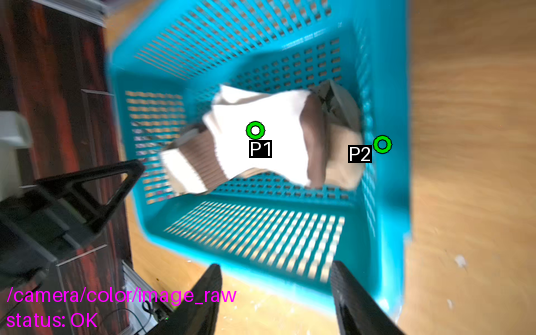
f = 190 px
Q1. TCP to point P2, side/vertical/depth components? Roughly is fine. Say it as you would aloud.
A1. six centimetres right, five centimetres up and four centimetres forward

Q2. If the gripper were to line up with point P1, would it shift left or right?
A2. left

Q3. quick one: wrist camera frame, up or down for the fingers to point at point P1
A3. up

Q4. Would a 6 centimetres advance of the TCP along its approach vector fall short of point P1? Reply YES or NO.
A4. YES

